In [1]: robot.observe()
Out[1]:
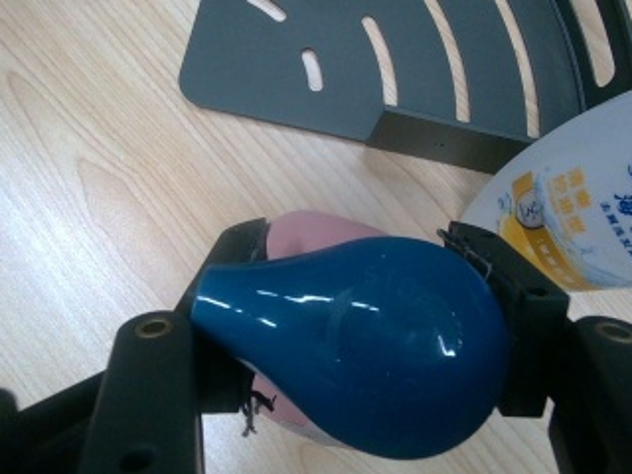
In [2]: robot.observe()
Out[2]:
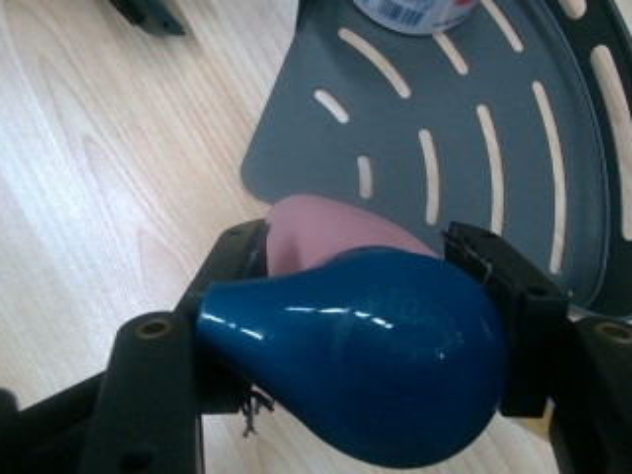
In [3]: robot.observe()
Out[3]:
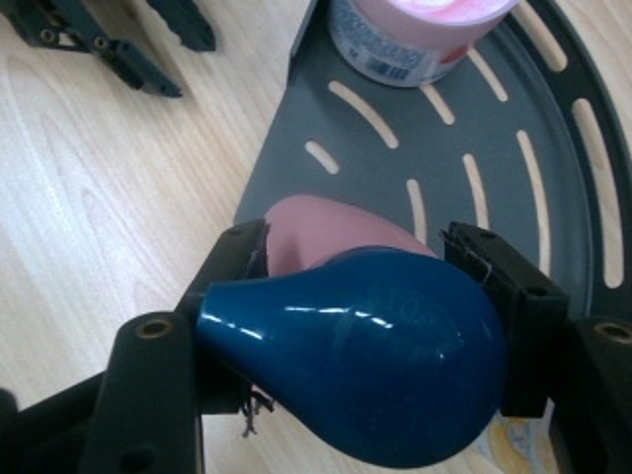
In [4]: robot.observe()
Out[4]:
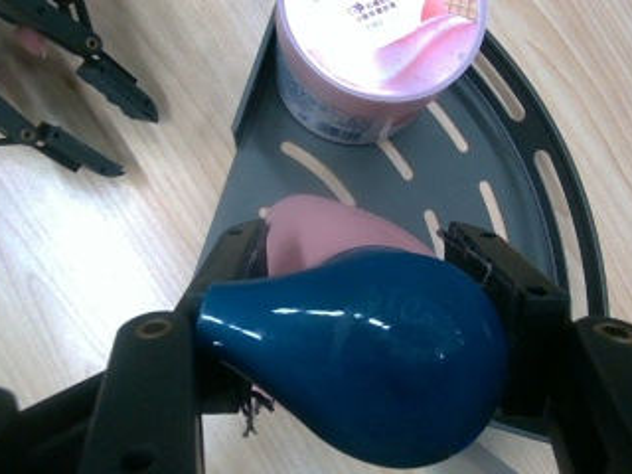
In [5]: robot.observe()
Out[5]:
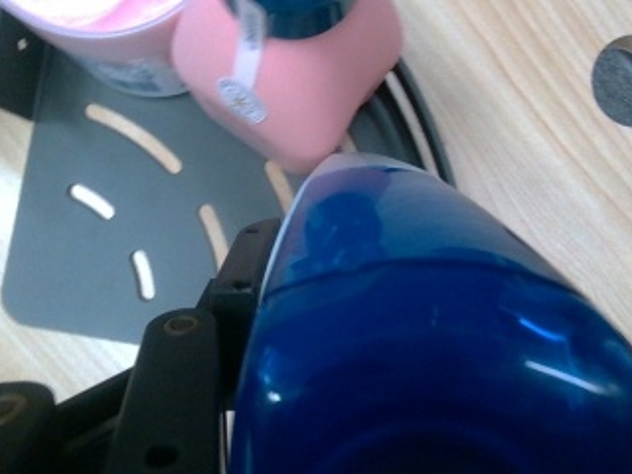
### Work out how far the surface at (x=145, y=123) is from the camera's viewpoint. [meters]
0.215 metres

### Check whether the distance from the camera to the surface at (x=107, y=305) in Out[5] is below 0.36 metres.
yes

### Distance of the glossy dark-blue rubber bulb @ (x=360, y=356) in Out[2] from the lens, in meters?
0.070 metres

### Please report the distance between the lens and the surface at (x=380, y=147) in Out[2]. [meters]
0.247 metres

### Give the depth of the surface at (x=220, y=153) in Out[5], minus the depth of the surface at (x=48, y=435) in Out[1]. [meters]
0.156 metres

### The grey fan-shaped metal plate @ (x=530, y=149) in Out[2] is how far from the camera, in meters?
0.259 metres

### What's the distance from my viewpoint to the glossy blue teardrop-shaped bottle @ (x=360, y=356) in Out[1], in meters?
0.070 metres

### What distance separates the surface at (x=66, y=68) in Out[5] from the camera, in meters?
0.211 metres

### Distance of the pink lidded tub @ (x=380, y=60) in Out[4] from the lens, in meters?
0.187 metres

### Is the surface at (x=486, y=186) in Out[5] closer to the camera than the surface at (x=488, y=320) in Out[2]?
no

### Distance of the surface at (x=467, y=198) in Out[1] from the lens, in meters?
0.226 metres

